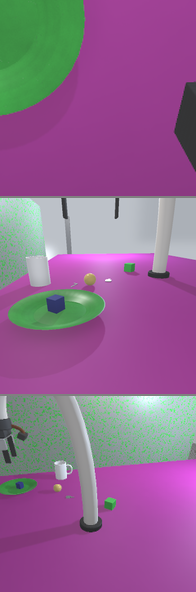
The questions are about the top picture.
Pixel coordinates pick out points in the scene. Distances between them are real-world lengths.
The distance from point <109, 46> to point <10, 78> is 4.2 inches.
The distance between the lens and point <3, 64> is 11.6 inches.
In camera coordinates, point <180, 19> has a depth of 11.9 inches.
